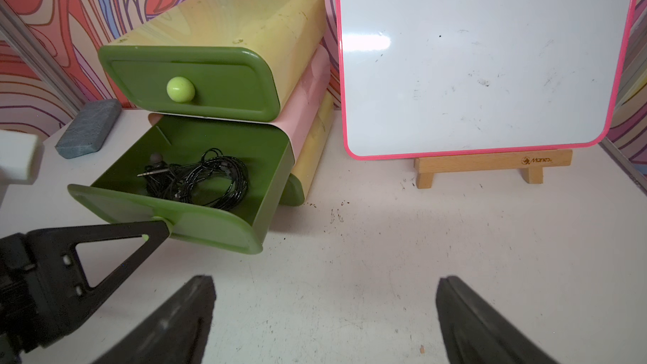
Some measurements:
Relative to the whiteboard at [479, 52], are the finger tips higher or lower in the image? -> The finger tips are lower in the image.
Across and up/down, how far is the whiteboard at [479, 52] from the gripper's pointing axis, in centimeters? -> The alignment correction needed for the whiteboard at [479, 52] in the gripper's frame is 19.0 cm to the right and 6.0 cm up.
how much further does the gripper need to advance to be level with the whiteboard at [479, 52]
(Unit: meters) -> Approx. 0.265 m.
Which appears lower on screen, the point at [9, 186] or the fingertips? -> The fingertips are lower in the photo.
